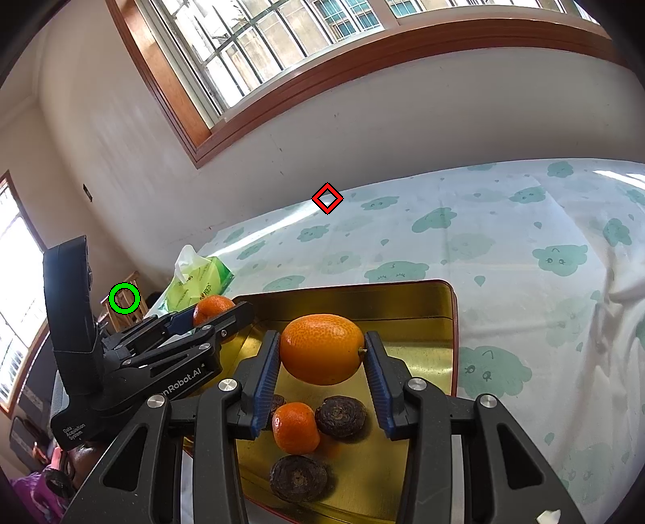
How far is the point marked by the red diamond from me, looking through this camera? 20.0 in
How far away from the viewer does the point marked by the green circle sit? 39.6 in
